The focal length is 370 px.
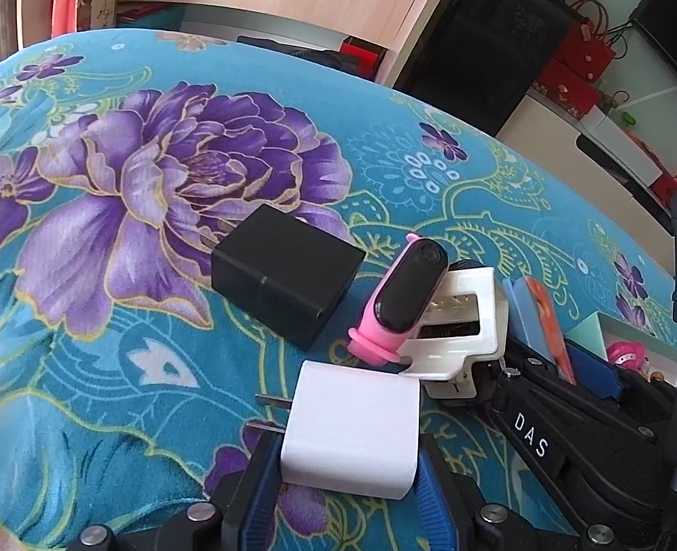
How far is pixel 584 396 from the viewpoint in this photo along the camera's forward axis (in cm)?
10.7

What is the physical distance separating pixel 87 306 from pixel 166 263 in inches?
1.57

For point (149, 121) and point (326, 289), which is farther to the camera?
point (149, 121)

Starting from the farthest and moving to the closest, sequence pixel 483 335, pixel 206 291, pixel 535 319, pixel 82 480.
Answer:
pixel 535 319 → pixel 206 291 → pixel 483 335 → pixel 82 480

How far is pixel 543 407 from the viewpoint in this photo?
101 millimetres

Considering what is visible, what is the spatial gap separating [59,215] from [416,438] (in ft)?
0.62

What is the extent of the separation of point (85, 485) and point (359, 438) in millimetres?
95

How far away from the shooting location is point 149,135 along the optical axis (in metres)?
0.20

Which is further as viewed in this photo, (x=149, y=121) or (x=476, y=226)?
(x=476, y=226)

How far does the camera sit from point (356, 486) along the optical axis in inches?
3.97

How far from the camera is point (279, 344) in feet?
0.48

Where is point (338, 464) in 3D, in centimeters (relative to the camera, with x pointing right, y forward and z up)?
(0.0, 9.9, -5.5)

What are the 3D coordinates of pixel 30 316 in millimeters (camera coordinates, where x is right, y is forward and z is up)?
(-128, 114, -10)

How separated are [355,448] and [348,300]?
80mm

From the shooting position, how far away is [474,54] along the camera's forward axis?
954 mm

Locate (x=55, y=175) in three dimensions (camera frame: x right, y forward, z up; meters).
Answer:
(-0.155, 0.157, 0.064)

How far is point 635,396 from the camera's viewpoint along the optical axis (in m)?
0.13

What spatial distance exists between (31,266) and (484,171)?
0.32m

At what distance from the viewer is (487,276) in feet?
0.44

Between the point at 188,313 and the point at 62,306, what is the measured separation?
57 mm

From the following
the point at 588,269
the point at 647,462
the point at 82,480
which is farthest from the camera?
the point at 588,269

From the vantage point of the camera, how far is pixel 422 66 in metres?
1.04

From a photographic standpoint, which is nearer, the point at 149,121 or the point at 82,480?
the point at 82,480
